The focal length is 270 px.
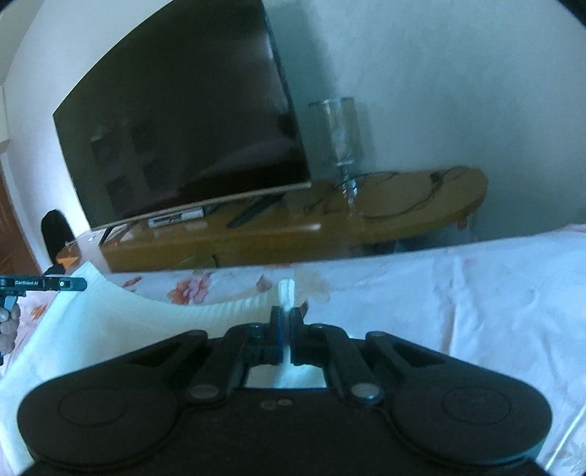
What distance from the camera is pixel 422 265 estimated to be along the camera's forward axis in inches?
9.41

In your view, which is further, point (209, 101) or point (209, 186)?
point (209, 186)

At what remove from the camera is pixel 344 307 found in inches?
8.59

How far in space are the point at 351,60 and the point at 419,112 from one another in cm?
27.0

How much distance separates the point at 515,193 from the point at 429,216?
1.789 ft

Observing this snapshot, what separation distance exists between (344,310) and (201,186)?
0.709 metres

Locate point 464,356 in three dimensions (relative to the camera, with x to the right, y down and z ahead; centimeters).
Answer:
(11.6, 7.0, 13.7)

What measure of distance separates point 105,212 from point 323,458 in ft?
4.270

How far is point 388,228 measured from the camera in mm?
520

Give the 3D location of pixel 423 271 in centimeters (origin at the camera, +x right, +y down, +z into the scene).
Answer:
(12.9, 2.1, 23.1)

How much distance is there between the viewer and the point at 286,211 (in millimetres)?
736

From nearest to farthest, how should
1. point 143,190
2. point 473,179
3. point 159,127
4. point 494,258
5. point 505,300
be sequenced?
point 505,300 < point 494,258 < point 473,179 < point 159,127 < point 143,190

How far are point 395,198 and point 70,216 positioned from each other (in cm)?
218.0

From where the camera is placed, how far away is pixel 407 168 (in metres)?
0.807

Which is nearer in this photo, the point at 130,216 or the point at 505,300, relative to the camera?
the point at 505,300

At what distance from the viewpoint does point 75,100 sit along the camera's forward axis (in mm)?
786

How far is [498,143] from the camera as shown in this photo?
642 millimetres

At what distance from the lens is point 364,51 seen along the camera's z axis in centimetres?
66.9

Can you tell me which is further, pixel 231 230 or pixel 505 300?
pixel 231 230

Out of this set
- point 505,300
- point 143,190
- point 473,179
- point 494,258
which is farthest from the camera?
point 143,190

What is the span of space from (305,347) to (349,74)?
880 mm

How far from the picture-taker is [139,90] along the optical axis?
27.39 inches

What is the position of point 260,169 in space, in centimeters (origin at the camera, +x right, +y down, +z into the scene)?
(-6.1, -21.1, 72.0)
